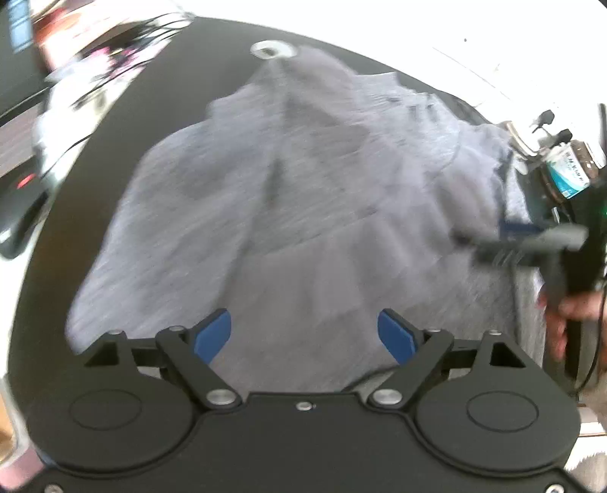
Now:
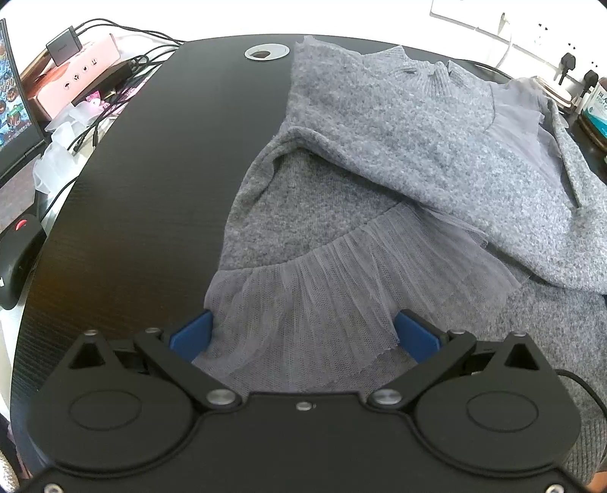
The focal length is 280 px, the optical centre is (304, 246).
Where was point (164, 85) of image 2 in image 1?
[176, 63]
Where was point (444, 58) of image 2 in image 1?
[429, 90]
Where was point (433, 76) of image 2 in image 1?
[412, 108]
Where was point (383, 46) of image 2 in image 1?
[378, 66]
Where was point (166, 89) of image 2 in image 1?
[178, 68]
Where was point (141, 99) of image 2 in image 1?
[153, 72]
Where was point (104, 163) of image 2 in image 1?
[116, 134]
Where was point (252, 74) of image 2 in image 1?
[258, 74]
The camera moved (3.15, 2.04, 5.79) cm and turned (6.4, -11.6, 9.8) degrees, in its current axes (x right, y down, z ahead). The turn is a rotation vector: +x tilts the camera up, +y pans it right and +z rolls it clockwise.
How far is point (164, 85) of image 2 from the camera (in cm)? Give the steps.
In image 1: (176, 63)
Lens distortion: too large to triangulate
Depth ≈ 26.1 cm
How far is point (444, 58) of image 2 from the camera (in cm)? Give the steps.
In image 1: (429, 90)
Lens distortion: too large to triangulate
Depth ≈ 31.7 cm
